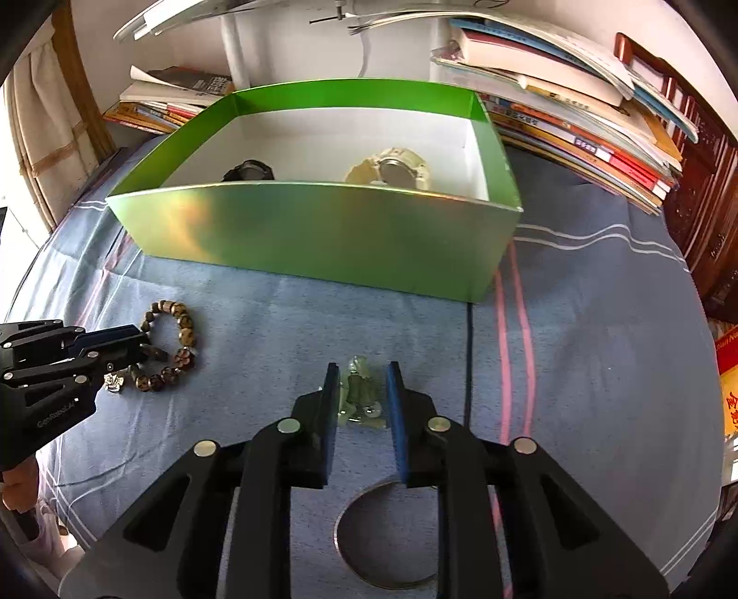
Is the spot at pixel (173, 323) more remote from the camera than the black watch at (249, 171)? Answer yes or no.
no
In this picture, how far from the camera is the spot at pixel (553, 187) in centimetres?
21.4cm
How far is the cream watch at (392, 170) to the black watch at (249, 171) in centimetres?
12.1cm
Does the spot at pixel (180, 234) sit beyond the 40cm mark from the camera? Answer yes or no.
no
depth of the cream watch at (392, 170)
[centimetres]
19.6cm
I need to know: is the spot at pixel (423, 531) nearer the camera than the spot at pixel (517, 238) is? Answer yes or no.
yes
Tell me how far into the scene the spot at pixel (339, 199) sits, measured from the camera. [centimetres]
11.7cm
